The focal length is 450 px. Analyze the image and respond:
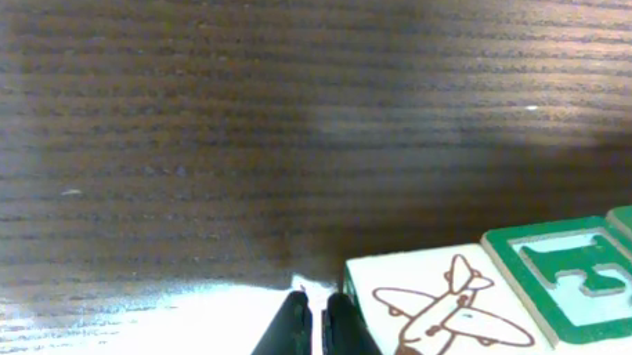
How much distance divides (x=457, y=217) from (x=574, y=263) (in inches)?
1.07

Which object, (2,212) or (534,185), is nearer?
(2,212)

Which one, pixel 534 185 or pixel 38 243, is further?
pixel 534 185

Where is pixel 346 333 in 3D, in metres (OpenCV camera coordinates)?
(0.005, 0.025, 0.074)

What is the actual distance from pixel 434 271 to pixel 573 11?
6.6cm

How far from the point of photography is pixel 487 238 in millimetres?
95

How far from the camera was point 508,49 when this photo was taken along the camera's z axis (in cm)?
9.8

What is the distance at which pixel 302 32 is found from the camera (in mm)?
87

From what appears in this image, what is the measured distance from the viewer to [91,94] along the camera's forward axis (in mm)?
82

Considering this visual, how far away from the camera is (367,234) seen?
0.10 m

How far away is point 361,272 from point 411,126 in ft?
0.11

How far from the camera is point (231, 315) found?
0.341 feet

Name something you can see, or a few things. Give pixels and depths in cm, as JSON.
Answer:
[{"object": "brown airplane", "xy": [440, 317], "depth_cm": 8.5}, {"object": "green-edged block", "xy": [592, 281], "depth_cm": 8.7}]

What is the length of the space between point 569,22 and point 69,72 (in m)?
0.10

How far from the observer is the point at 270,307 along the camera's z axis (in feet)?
0.35

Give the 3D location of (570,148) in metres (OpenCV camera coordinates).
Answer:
(0.063, -0.007, 0.110)

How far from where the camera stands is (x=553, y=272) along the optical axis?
3.47 inches

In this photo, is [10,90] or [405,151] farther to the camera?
[405,151]
